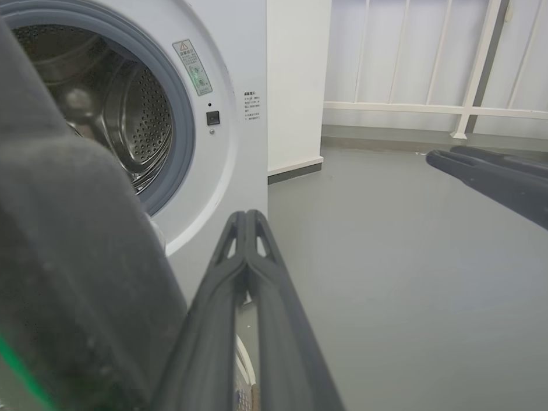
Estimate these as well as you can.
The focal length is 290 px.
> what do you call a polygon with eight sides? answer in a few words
an octagon
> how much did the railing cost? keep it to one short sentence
i can't tell the railing's price from a photo.
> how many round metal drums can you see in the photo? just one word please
one
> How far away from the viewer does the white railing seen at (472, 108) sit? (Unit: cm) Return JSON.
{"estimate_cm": 140.2}
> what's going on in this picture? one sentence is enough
a gripper with dark fingers is in front of a white front-loading washing machine, with a smooth grey floor and a white railing off to the right.
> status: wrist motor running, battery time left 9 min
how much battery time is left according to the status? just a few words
9 min left
